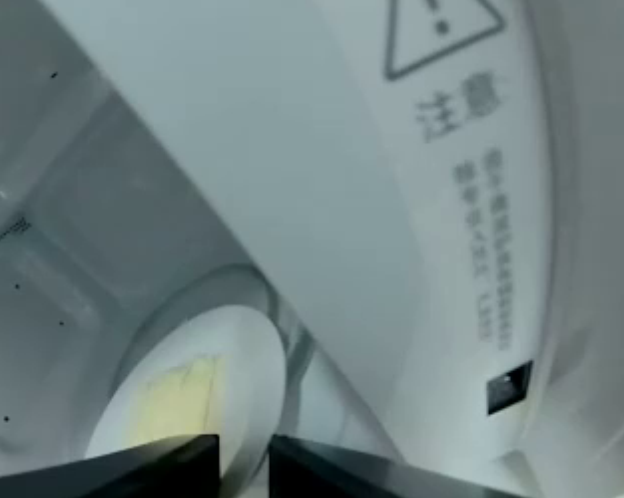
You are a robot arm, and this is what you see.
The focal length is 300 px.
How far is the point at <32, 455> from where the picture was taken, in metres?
0.151

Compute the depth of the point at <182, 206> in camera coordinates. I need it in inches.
11.5

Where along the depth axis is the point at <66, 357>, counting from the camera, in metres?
0.250

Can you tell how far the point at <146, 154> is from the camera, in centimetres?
26.0

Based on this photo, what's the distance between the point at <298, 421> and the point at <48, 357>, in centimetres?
29.4

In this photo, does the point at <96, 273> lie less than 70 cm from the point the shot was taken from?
Yes.

